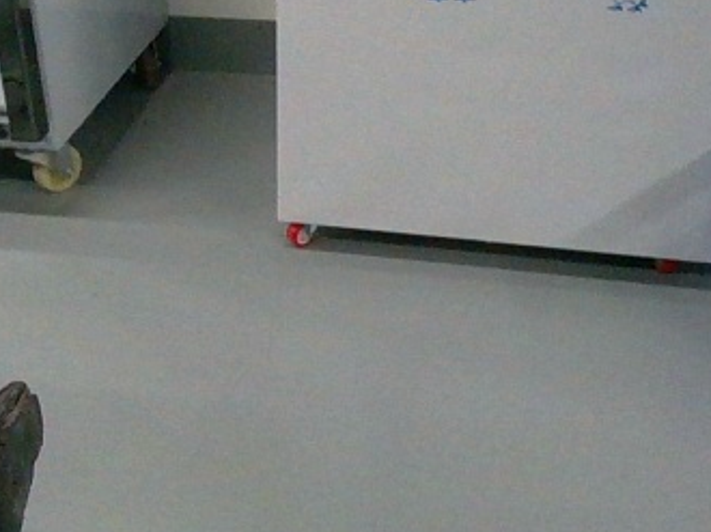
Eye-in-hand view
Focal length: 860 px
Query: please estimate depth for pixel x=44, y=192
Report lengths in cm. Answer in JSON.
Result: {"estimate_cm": 108.2}
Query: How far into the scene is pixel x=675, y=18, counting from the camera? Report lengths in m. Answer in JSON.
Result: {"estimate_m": 0.808}
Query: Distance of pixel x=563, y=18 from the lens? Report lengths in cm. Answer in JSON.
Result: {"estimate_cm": 81.7}
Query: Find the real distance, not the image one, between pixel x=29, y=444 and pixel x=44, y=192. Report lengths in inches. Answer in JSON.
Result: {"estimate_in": 41.6}
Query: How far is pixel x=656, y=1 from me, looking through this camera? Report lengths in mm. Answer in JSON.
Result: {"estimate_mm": 800}
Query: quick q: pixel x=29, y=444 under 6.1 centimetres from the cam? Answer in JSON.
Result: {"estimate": false}
